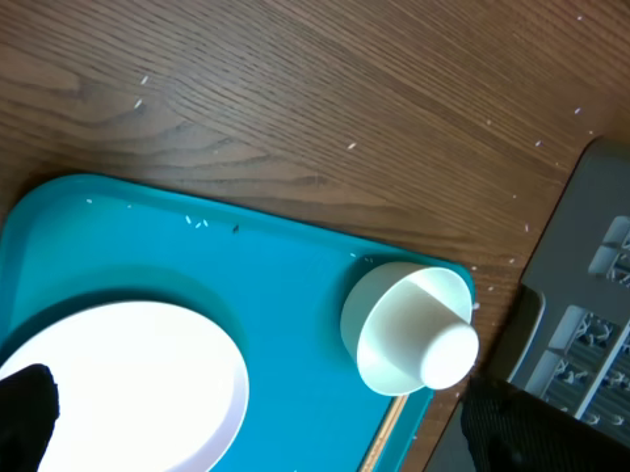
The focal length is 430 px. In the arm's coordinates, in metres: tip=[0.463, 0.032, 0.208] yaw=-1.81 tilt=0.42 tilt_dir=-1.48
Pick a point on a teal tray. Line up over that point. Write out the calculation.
Teal tray: at (109, 240)
Going straight down, the gripper lands at: (136, 196)
Error right in the picture ≈ -0.020 m
Error up in the picture ≈ -0.029 m
Picture right, in the arm's axes = (cos(yaw), sin(yaw)) = (cos(-1.81), sin(-1.81)) = (-0.237, -0.972)
Picture up, in the arm's axes = (-sin(yaw), cos(yaw)) = (0.972, -0.237)
Move = error right * picture right + error up * picture up = -0.020 * (-0.237, -0.972) + (-0.029) * (0.972, -0.237) = (-0.023, 0.026) m
Target = tip + move = (0.463, 0.032) + (-0.023, 0.026) = (0.440, 0.058) m
Distance to move = sqrt((-0.023)^2 + 0.026^2) = 0.035 m
Lined up before the move (within 0.02 m)? 0.035 >= 0.02, so no
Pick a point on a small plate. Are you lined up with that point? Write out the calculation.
Small plate: at (145, 362)
Going straight down, the gripper lands at: (136, 196)
Error right in the picture ≈ -0.005 m (measured parallel to the ground, though from here the point appears right of the landing spot)
Error up in the picture ≈ -0.122 m
Picture right, in the arm's axes = (cos(yaw), sin(yaw)) = (cos(-1.81), sin(-1.81)) = (-0.237, -0.972)
Picture up, in the arm's axes = (-sin(yaw), cos(yaw)) = (0.972, -0.237)
Move = error right * picture right + error up * picture up = -0.005 * (-0.237, -0.972) + (-0.122) * (0.972, -0.237) = (-0.117, 0.034) m
Target = tip + move = (0.463, 0.032) + (-0.117, 0.034) = (0.346, 0.066) m
Distance to move = sqrt((-0.117)^2 + 0.034^2) = 0.122 m
Lined up (within 0.02 m)? 0.122 >= 0.02, so no
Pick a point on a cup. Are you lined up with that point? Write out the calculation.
Cup: at (410, 338)
Going straight down, the gripper lands at: (136, 196)
Error right in the picture ≈ 0.180 m
Error up in the picture ≈ -0.109 m
Picture right, in the arm's axes = (cos(yaw), sin(yaw)) = (cos(-1.81), sin(-1.81)) = (-0.237, -0.972)
Picture up, in the arm's axes = (-sin(yaw), cos(yaw)) = (0.972, -0.237)
Move = error right * picture right + error up * picture up = 0.180 * (-0.237, -0.972) + (-0.109) * (0.972, -0.237) = (-0.149, -0.149) m
Target = tip + move = (0.463, 0.032) + (-0.149, -0.149) = (0.314, -0.117) m
Distance to move = sqrt((-0.149)^2 + (-0.149)^2) = 0.211 m
Lined up (within 0.02 m)? 0.211 >= 0.02, so no
